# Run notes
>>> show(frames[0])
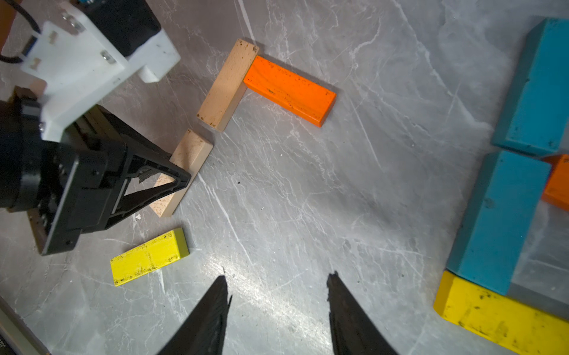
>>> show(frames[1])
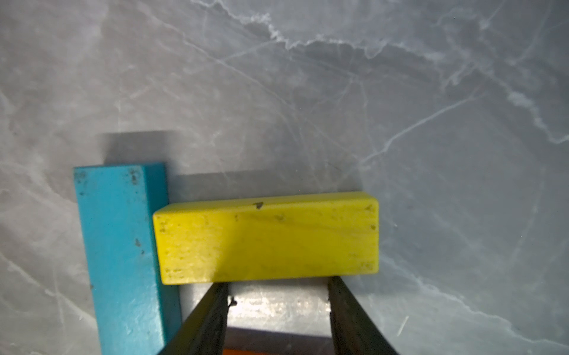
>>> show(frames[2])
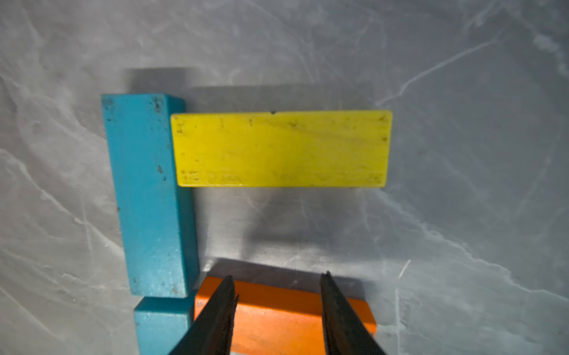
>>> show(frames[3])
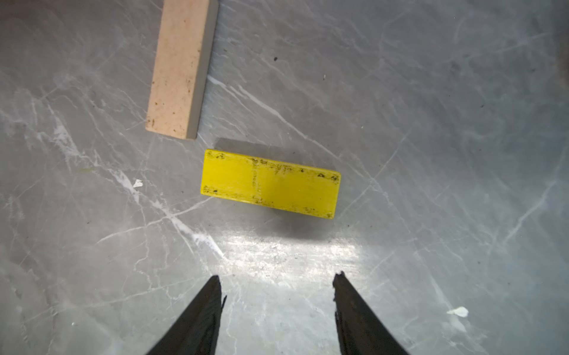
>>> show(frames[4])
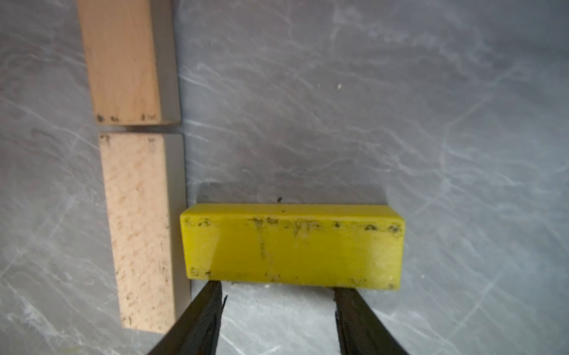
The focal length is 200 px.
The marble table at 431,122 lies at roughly 0.082 m from the camera.
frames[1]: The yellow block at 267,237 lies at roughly 0.080 m from the camera.
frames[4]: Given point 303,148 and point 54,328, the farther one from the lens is point 54,328.
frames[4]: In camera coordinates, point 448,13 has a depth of 0.075 m.
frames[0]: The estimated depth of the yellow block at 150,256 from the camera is 0.214 m.
